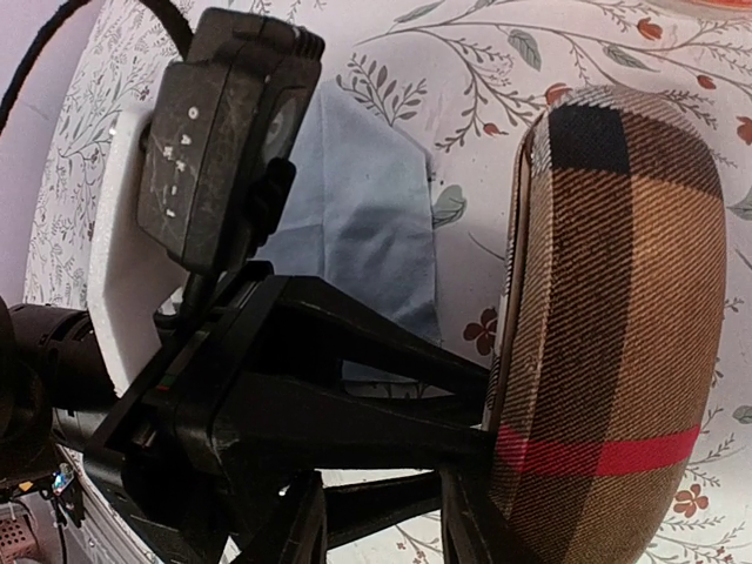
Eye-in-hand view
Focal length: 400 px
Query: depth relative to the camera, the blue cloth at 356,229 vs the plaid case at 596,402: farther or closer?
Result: Farther.
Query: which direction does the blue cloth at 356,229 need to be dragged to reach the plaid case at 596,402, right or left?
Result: Right.
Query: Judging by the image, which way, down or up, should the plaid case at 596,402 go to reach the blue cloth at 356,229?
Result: Up.
